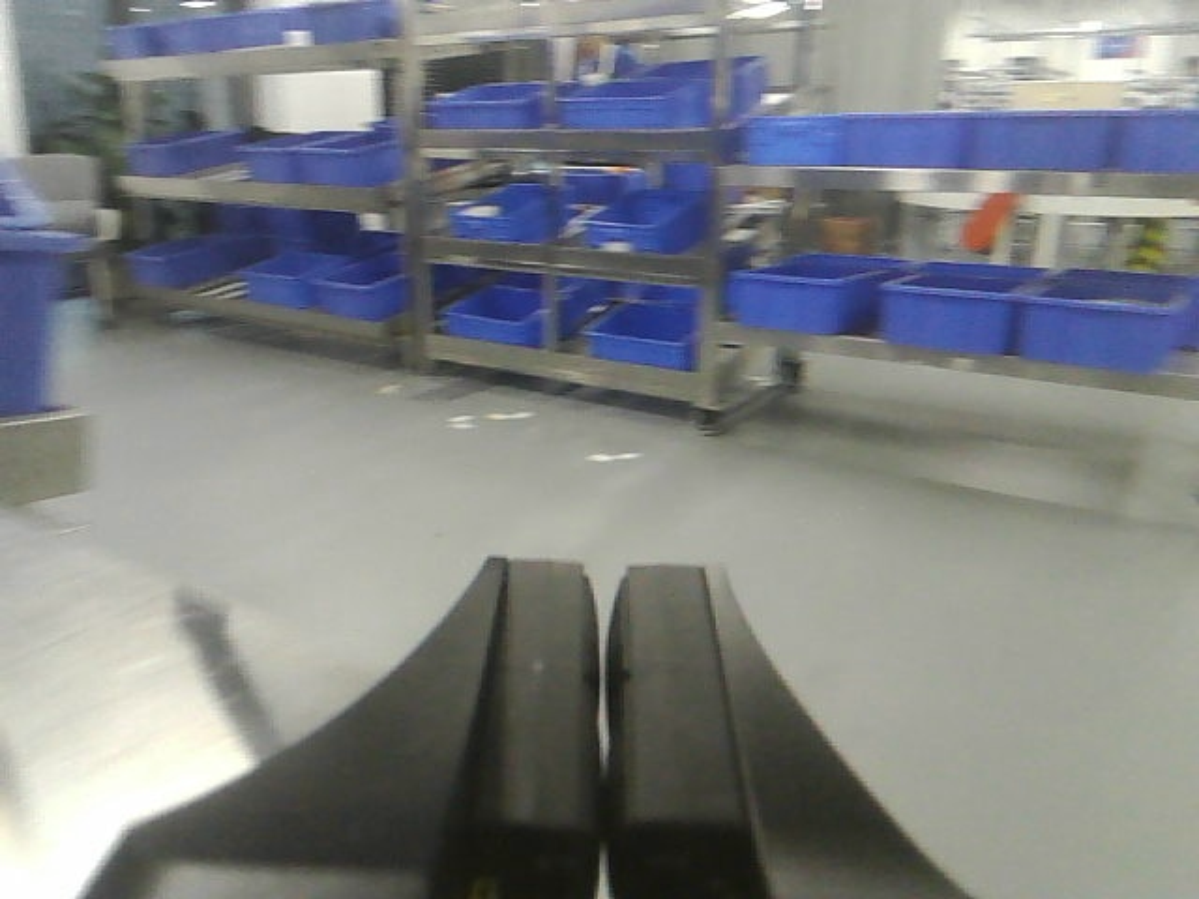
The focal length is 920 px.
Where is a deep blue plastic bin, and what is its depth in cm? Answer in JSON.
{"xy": [881, 139], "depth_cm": 263.1}
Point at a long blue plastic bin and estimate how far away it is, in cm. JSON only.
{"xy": [821, 291], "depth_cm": 268.7}
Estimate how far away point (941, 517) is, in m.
2.374
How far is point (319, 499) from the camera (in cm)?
254.7
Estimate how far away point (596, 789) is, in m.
0.083
